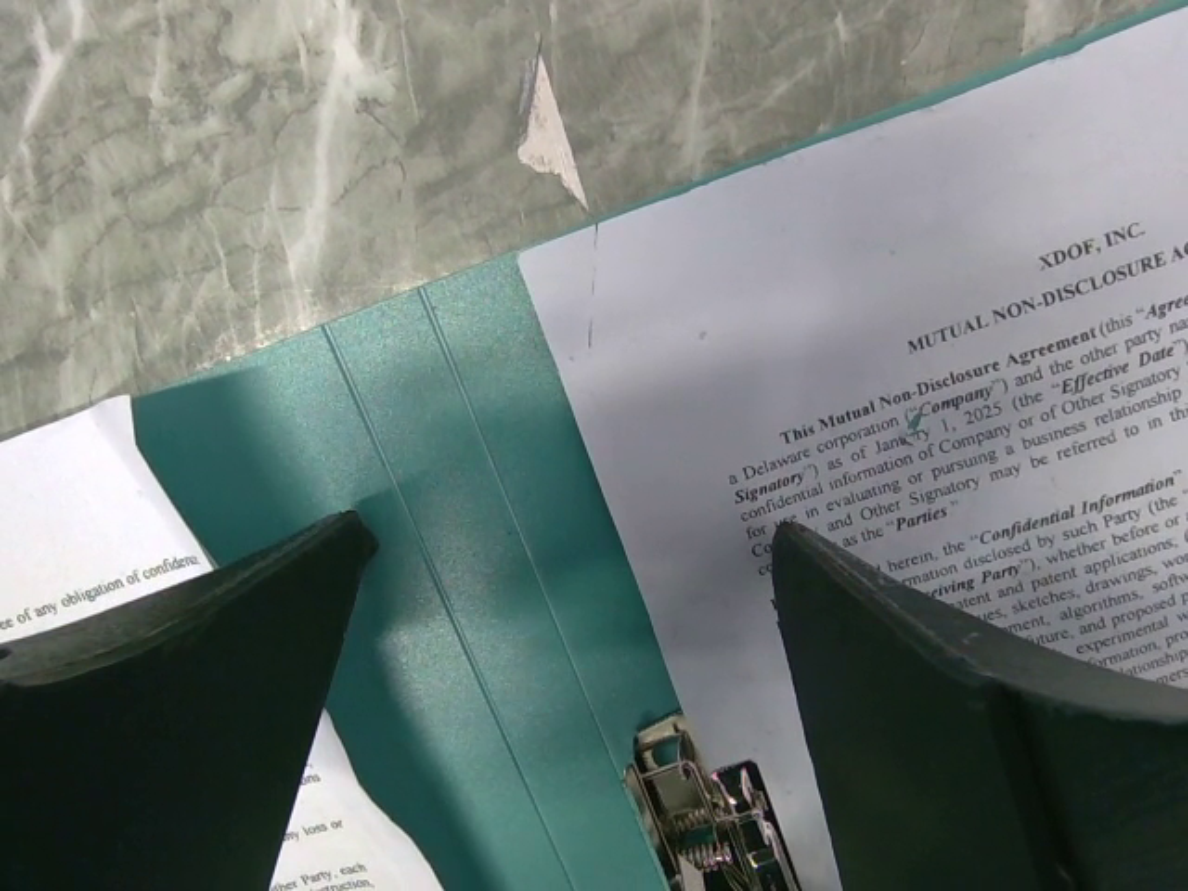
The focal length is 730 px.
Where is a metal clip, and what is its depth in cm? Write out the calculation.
Pixel: (711, 826)
Endpoints: (648, 834), (763, 793)
Size in the image = sqrt((763 - 648)**2 + (834 - 793)**2) = 122 px
Real size ~ 2.8 cm
Depth = focal length * real size / size in the image = 730 * 2.8 / 122 = 16.8 cm
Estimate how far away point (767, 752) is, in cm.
16.2
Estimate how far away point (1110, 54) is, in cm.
13.2
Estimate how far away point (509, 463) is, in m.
0.15
